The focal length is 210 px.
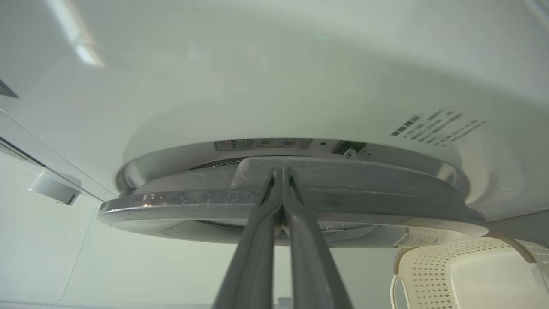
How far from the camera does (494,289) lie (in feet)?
1.169

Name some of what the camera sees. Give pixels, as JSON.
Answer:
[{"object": "washing machine door", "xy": [365, 193]}]

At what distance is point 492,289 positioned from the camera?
1.180 feet
